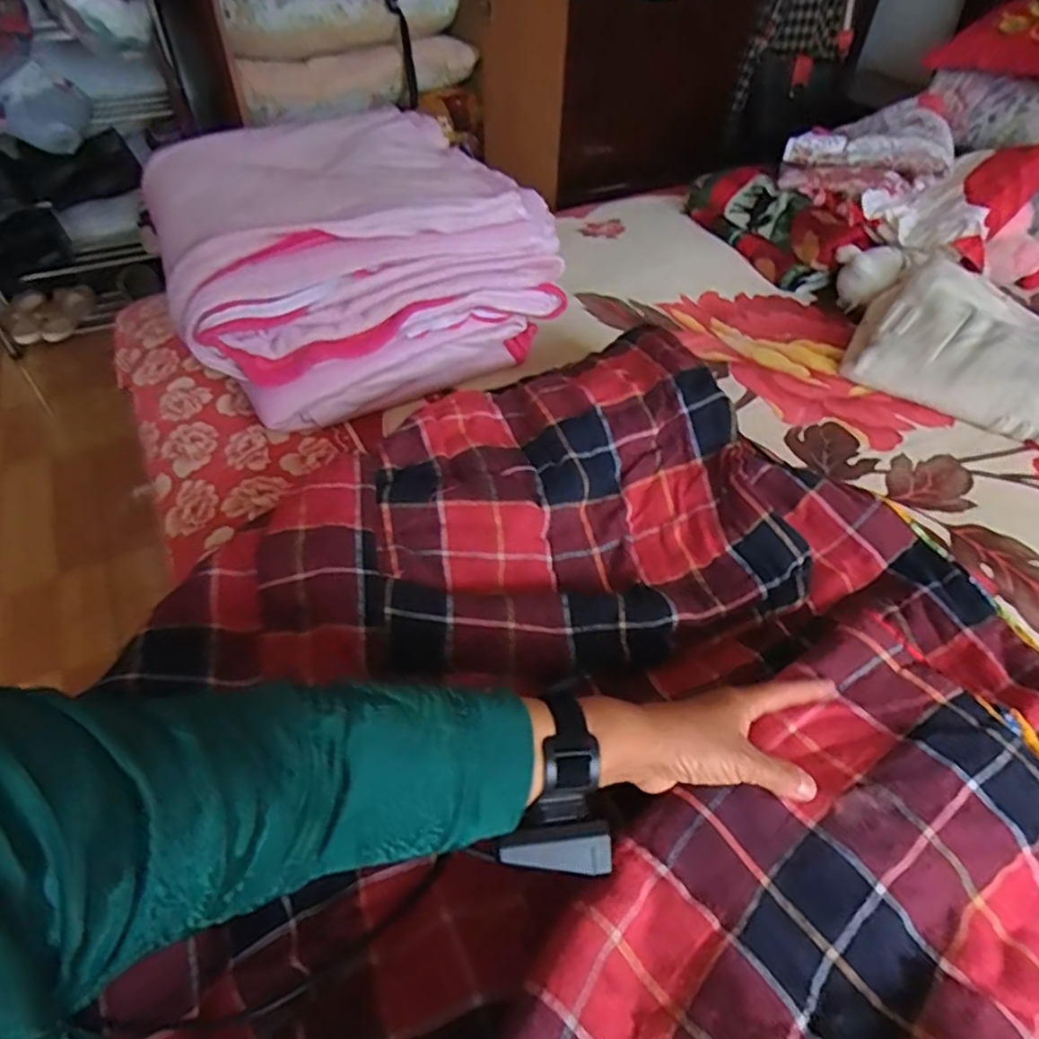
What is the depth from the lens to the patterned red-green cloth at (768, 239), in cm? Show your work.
Edge pixels: (689, 189), (838, 265)
Actual size across the view: about 30.6 cm
Size in pixels = sqrt((838 - 689)^2 + (265 - 189)^2) = 167 px
Focal length: about 650 px
Depth = focal length * actual size / size in pixels = 650 * 30.6 / 167 = 119.1 cm
